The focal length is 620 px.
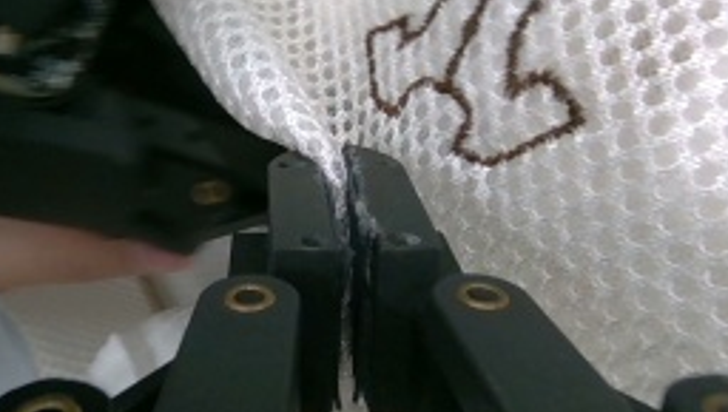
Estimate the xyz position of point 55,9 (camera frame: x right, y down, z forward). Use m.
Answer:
(-0.051, -0.033, 0.096)

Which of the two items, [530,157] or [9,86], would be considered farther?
[530,157]

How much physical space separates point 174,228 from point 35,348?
0.166 meters

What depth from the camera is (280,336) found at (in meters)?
0.065

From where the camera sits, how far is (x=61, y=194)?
0.361 feet

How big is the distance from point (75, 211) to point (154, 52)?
0.041 meters

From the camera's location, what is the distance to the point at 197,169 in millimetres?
120

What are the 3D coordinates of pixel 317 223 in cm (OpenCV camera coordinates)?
(-0.7, 0.2, 8.5)

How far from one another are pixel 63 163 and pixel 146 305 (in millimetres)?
153

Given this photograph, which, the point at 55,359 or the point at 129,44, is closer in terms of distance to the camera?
the point at 129,44

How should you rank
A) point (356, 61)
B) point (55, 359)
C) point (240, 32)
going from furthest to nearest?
point (55, 359), point (356, 61), point (240, 32)

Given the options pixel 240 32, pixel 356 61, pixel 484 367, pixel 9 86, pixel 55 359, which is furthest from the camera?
pixel 55 359

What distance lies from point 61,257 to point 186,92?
0.156ft

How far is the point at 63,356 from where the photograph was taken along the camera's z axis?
24.1cm

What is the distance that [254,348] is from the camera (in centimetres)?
6.4

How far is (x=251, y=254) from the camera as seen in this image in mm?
89

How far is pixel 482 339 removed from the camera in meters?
0.067

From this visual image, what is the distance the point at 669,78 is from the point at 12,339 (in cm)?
25.5

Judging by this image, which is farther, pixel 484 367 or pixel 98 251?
pixel 98 251

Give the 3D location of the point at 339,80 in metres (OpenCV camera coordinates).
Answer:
(-0.007, -0.033, 0.161)

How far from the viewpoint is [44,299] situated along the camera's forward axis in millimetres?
254

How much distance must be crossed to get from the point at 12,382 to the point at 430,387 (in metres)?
0.227

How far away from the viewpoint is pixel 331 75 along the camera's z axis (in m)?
0.161
